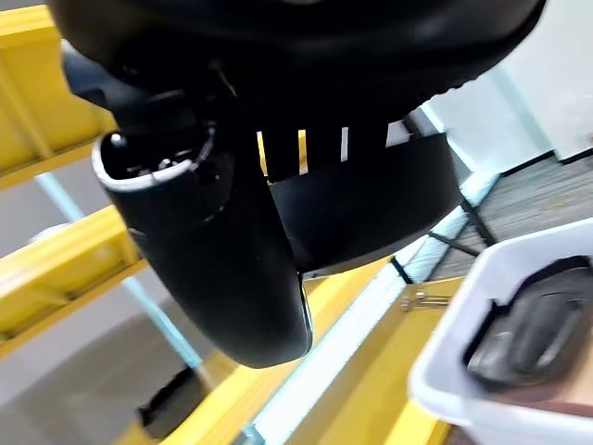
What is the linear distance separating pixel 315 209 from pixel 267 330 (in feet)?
0.115

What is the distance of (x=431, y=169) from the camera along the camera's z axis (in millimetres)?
84

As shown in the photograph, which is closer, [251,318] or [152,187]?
[152,187]

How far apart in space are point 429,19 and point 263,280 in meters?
0.059

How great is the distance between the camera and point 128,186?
4.9 cm

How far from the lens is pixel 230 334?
7.2cm

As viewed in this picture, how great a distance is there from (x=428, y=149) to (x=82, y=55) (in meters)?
0.084

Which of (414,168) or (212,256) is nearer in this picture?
(212,256)

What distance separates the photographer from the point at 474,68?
0.052 m

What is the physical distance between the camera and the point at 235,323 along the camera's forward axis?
2.74 inches

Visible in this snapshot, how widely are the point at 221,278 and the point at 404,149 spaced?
0.061m

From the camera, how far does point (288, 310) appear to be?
7.3 centimetres

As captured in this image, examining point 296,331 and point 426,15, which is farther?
point 296,331

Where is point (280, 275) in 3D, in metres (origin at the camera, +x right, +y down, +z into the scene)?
(-0.004, 0.011, 0.069)

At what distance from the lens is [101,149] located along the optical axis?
0.173ft

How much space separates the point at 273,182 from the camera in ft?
0.391

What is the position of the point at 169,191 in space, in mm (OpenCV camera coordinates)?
(-22, -7, 49)

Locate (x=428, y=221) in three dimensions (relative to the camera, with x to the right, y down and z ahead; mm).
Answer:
(39, -3, 82)

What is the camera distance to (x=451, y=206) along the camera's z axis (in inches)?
3.48

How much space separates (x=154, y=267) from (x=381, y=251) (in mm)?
58
